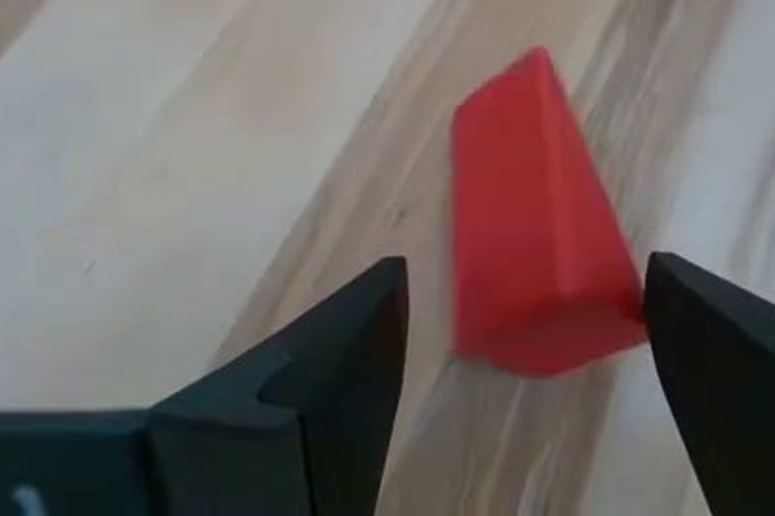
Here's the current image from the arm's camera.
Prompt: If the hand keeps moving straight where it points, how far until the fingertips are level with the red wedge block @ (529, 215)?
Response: 0.012 m forward.

